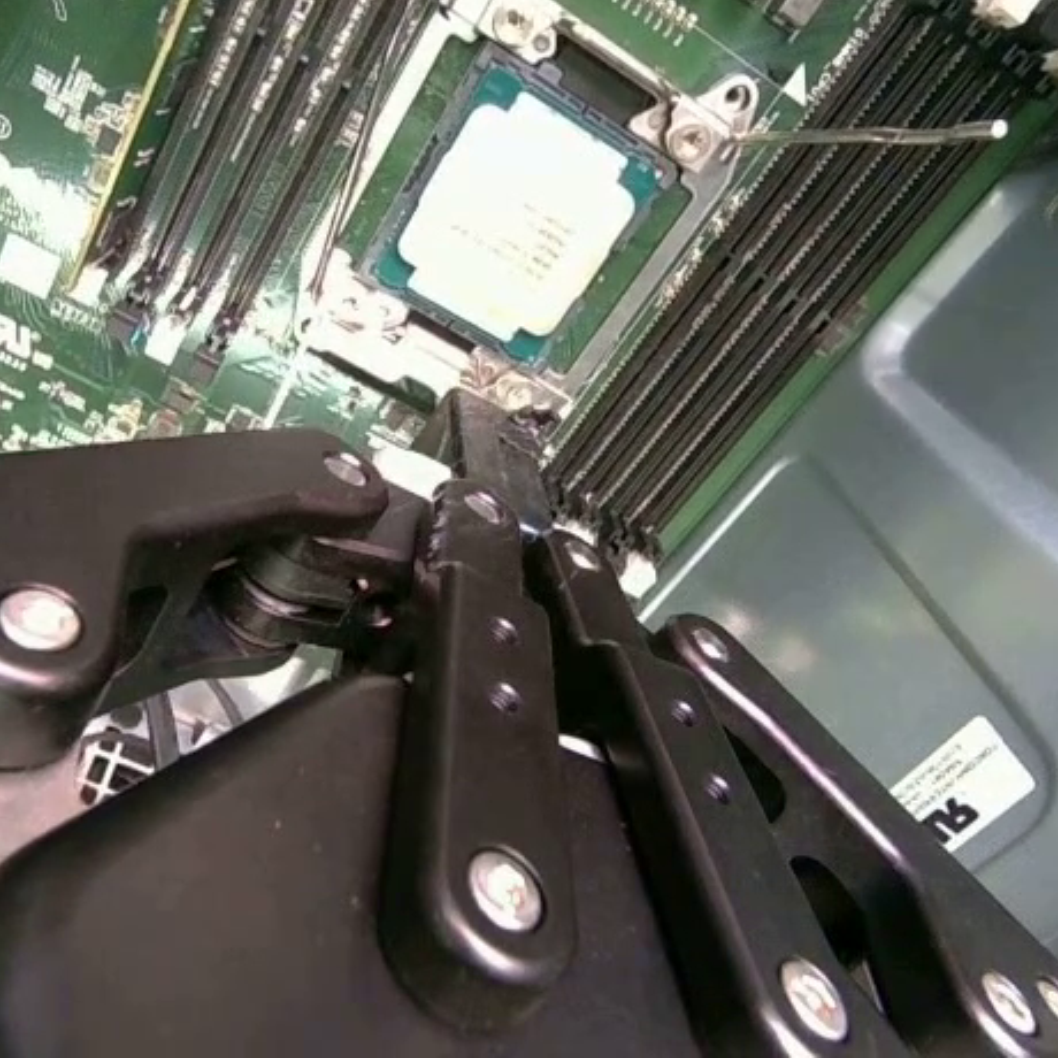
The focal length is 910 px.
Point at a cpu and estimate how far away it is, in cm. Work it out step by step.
Pixel: (520, 196)
Edges: (453, 313), (577, 125)
Apparent size = sqrt((577 - 453)**2 + (313 - 125)**2) = 225 px
Actual size ~ 4.9 cm
Depth = focal length * actual size / apparent size = 910 * 4.9 / 225 = 19.8 cm
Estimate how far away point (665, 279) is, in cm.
21.8
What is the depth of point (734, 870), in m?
0.074
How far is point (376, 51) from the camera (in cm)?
19.3
